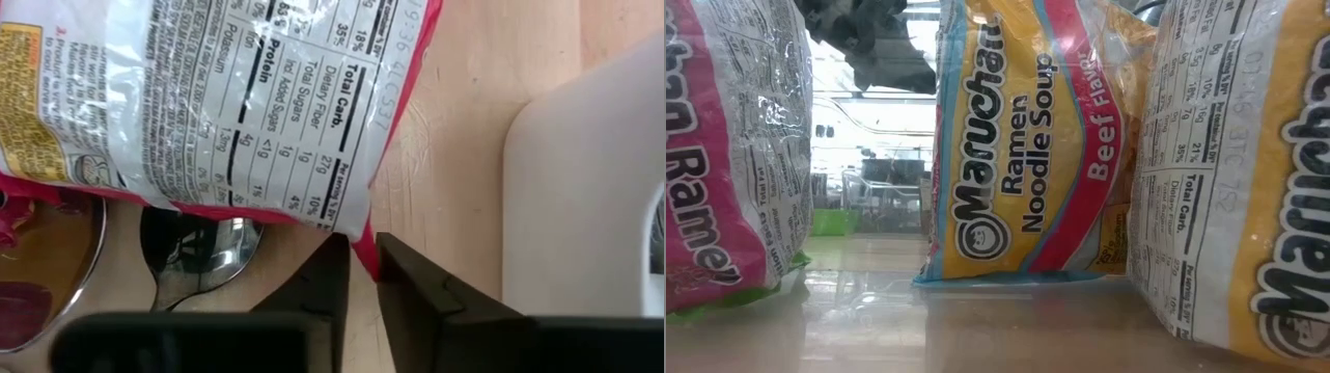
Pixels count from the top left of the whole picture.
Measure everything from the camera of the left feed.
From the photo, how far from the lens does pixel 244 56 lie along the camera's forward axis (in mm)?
69

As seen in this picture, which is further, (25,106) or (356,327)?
(356,327)

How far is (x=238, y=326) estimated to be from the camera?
3.4 cm

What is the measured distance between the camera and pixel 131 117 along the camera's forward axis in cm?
7.3

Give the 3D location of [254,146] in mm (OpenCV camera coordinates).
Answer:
(-17, -9, 73)

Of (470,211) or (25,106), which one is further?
(470,211)

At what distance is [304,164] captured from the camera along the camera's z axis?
74 mm

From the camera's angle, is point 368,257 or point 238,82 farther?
point 368,257

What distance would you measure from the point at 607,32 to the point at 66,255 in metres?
0.202

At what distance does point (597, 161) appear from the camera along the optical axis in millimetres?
75

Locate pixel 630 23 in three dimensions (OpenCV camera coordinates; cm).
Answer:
(11.3, -6.2, 12.7)

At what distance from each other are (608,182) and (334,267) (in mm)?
62

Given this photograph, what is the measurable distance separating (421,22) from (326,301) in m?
0.063

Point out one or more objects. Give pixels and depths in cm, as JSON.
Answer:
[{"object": "metal spoon", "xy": [197, 259], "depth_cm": 11.0}, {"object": "ramen packet", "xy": [365, 240], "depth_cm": 8.5}]

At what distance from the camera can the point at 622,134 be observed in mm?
69

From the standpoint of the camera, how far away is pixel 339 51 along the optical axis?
71 millimetres

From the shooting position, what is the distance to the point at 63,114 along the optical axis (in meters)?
0.076

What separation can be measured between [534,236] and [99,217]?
0.136 metres
